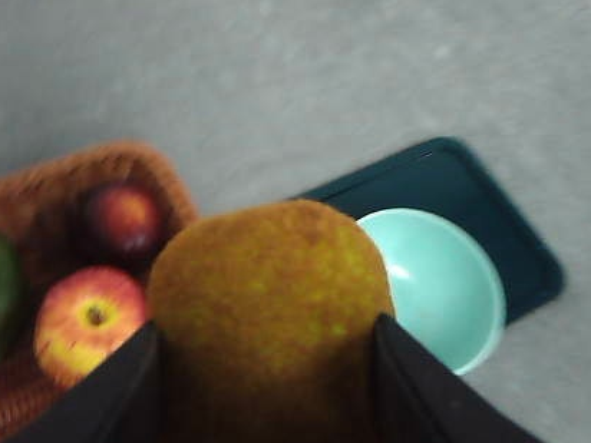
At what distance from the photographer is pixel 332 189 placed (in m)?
0.54

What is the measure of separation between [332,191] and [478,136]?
15.8 centimetres

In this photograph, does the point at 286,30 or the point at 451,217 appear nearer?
the point at 451,217

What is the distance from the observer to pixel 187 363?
0.11 metres

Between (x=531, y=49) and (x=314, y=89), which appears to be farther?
(x=531, y=49)

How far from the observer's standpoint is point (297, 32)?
616 millimetres

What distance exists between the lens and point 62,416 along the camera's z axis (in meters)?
0.09

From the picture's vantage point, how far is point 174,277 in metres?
0.12

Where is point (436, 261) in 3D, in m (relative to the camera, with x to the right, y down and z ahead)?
(0.105, 0.030, 0.491)

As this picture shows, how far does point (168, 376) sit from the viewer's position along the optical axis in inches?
4.53

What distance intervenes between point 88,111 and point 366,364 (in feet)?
1.54

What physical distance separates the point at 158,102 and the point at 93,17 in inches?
4.33

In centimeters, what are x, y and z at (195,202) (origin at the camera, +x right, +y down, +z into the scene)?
(-7.9, -1.5, 51.2)

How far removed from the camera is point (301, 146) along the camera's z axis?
55.6cm

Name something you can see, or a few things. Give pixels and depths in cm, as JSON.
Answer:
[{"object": "golden oval fruit", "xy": [270, 339], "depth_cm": 11.0}]

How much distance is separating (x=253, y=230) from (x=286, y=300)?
0.055 ft

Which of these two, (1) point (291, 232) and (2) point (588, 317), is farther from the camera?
(2) point (588, 317)

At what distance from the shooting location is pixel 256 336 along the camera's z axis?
0.11 m
